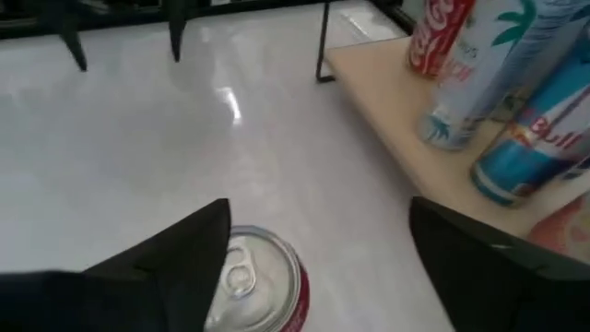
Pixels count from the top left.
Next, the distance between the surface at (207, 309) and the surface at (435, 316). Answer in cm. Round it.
22 cm
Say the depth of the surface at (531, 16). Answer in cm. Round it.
The depth is 21 cm.
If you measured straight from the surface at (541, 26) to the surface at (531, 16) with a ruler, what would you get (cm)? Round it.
Approximately 1 cm.
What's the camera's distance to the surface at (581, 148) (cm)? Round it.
Somewhere near 20 cm.
